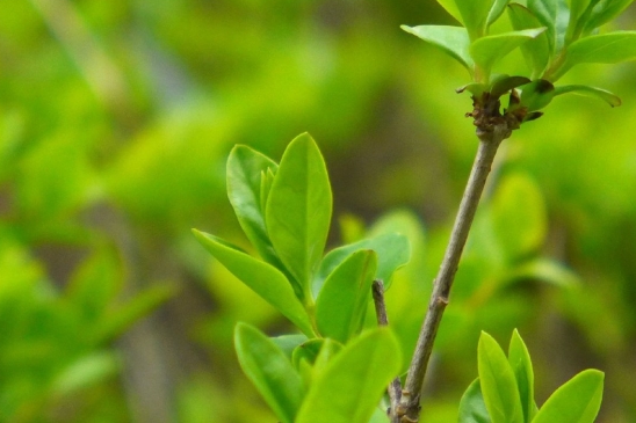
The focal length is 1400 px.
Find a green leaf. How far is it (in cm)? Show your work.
Position in the image: (300, 209)
Endpoints: (302, 133), (304, 296)
Span in pixels = √((304 − 302)² + (296 − 133)²) = 163 px
True span ≈ 2.3 cm
Distance = focal length × true span ÷ span in pixels = 1400 × 2.3 ÷ 163 = 19.8 cm
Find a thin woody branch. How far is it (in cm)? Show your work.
Position in the image: (452, 259)
Endpoints: (403, 421), (496, 99)
Span in pixels = √((496 − 403)² + (421 − 99)²) = 335 px
True span ≈ 4.5 cm
Distance = focal length × true span ÷ span in pixels = 1400 × 4.5 ÷ 335 = 18.8 cm
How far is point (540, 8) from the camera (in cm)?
19.2
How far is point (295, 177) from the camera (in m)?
0.194
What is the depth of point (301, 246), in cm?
19.8
